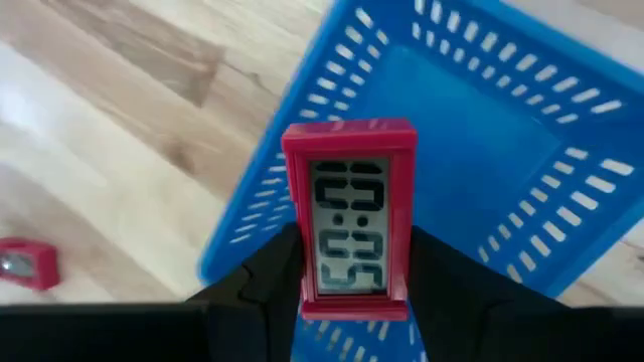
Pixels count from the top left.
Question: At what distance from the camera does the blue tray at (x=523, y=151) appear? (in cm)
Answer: 14.6 cm

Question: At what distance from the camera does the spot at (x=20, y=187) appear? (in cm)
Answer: 27.6 cm

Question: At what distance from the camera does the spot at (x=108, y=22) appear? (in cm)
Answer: 21.3 cm

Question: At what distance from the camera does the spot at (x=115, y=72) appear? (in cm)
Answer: 21.9 cm

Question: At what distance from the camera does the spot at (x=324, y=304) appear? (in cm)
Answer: 10.3 cm

